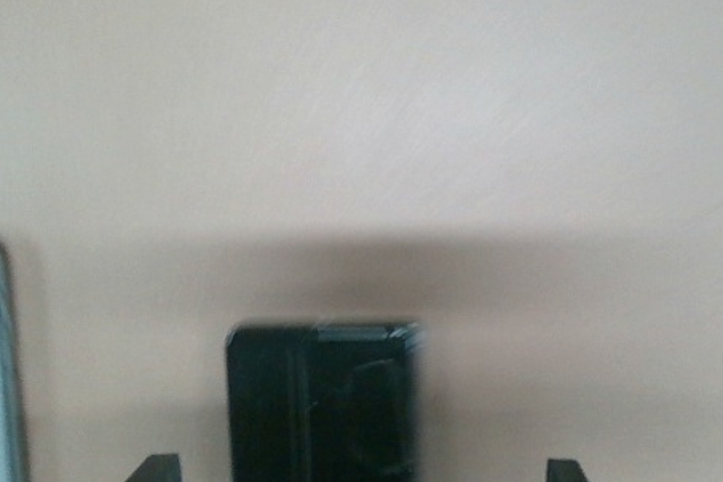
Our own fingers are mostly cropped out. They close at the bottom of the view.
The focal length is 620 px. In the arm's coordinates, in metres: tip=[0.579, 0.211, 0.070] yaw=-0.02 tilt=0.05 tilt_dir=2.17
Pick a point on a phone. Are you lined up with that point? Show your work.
Phone: at (323, 425)
Going straight down, the gripper lands at: (385, 397)
Offset right in the picture ~ -0.024 m
Offset up in the picture ~ -0.010 m
Picture right, in the arm's axes = (cos(yaw), sin(yaw)) = (cos(-0.02), sin(-0.02)) = (1.000, -0.020)
Picture up, in the arm's axes = (-sin(yaw), cos(yaw)) = (0.020, 1.000)
Move = offset right * picture right + offset up * picture up = -0.024 * (1.000, -0.020) + (-0.010) * (0.020, 1.000) = (-0.024, -0.010) m
New position = tip + move = (0.579, 0.211) + (-0.024, -0.010) = (0.555, 0.201) m
Length of the move = sqrt((-0.024)**2 + (-0.010)**2) = 0.026 m
Lined up (within 0.02 m)? 0.026 >= 0.02, so no
